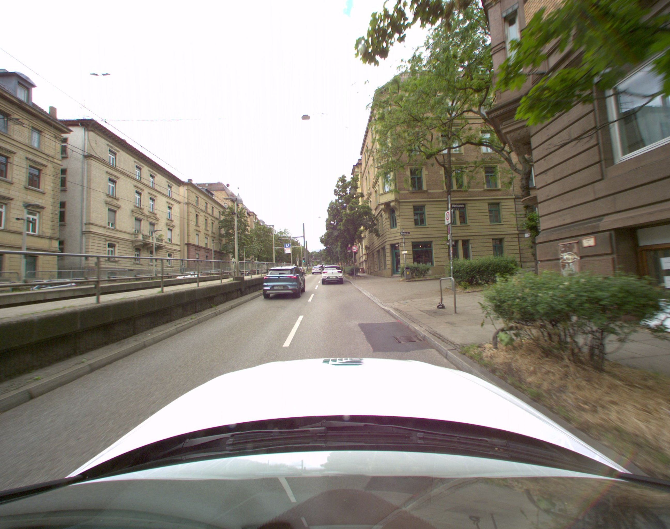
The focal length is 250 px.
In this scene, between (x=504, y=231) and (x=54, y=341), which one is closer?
(x=54, y=341)

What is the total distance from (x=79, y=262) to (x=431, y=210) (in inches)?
1331

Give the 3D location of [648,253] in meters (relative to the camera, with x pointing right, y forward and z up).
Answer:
(5.86, 4.76, 0.18)

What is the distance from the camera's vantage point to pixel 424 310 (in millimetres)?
7076

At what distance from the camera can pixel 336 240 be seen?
28.0 meters

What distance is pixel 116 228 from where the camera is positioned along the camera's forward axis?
27.4m

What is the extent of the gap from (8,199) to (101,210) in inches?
304

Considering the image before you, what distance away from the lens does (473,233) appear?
2301 centimetres

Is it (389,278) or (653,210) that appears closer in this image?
(653,210)

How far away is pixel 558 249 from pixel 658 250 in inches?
61.3

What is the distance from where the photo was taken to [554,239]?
20.5ft

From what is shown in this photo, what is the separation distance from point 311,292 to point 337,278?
18.1 feet

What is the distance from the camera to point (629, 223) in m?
4.65

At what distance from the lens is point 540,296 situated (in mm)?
2626

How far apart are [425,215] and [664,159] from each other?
19.4 m

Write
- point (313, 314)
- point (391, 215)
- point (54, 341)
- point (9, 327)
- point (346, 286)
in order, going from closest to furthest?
point (9, 327), point (54, 341), point (313, 314), point (346, 286), point (391, 215)

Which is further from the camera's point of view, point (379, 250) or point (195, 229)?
point (195, 229)

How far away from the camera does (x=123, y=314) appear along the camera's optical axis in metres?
4.93

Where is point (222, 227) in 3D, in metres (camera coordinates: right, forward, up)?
(-23.71, 50.86, 7.08)

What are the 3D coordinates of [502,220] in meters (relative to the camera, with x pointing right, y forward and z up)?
(15.27, 23.50, 3.92)

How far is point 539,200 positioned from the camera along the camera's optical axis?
673 cm

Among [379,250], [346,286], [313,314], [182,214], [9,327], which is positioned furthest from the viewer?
[182,214]

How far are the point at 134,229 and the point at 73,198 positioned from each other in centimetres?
630
